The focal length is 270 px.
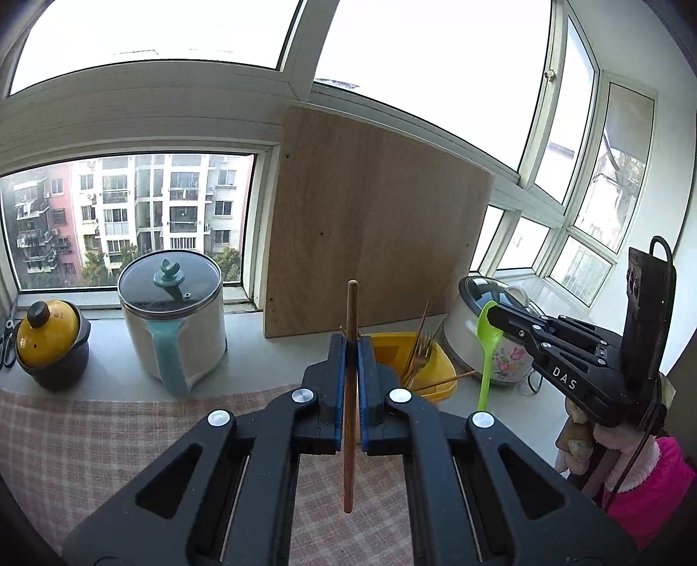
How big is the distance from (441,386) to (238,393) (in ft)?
0.996

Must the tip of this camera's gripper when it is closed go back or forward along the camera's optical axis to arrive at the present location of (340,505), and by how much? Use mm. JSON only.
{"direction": "forward", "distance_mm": 119}

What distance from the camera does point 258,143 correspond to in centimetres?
38.1

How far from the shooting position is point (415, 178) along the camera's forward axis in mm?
502

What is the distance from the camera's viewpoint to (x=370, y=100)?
1.513ft

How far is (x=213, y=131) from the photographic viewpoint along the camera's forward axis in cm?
32.5

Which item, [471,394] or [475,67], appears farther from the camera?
[475,67]

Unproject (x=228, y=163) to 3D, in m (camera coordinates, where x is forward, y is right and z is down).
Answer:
(0.426, -0.222, -0.206)

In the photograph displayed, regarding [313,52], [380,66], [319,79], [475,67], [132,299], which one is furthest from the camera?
[475,67]

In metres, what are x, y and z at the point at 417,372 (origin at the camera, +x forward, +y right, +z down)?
(0.363, 0.098, 0.140)

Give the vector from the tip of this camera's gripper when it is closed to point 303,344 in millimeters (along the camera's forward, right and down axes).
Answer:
(374, -90, 100)

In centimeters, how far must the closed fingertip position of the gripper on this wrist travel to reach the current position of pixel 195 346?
28.7

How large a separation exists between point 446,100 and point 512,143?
1.283 ft

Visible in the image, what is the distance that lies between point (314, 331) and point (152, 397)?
341mm

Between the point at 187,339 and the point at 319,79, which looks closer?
the point at 187,339

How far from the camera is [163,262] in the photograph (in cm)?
31.6

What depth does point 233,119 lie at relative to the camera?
329mm

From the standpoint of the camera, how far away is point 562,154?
94.5cm

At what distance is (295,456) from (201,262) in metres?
0.394

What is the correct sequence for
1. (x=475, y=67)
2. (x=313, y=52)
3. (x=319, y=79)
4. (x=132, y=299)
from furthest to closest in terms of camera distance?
(x=475, y=67)
(x=319, y=79)
(x=313, y=52)
(x=132, y=299)

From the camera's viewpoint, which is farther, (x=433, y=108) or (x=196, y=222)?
(x=433, y=108)

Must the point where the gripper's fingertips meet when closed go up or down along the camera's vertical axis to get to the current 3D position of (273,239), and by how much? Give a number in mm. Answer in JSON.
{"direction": "up", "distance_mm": 93}

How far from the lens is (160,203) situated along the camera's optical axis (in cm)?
40.2

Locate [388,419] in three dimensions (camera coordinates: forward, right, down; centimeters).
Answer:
(7.2, 1.2, 4.3)

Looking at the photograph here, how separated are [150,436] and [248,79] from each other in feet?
1.767

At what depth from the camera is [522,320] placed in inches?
7.12

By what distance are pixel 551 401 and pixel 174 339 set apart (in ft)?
2.665
